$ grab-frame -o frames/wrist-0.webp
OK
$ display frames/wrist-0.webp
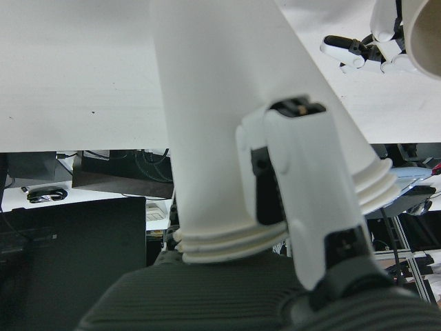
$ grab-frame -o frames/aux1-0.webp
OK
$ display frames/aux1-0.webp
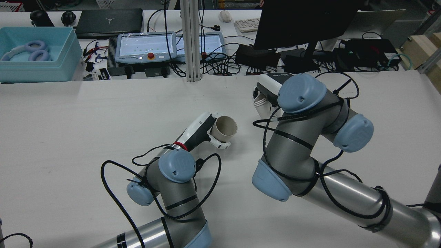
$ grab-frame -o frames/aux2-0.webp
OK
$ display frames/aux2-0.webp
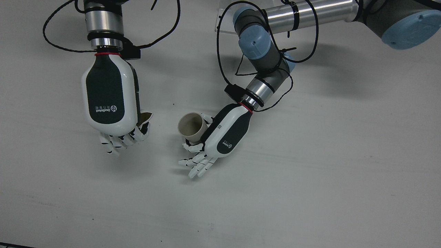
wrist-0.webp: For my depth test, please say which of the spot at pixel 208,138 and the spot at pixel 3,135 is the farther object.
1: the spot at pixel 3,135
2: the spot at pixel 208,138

1

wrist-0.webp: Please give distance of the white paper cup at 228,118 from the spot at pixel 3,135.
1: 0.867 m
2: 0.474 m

2

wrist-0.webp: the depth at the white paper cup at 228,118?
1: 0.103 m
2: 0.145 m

2

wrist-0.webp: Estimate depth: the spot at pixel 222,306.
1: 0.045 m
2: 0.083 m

2

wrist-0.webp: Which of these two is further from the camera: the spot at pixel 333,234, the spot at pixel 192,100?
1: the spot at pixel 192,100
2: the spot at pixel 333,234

1

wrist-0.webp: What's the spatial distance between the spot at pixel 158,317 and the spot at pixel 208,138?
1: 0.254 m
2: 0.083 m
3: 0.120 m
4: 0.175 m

2

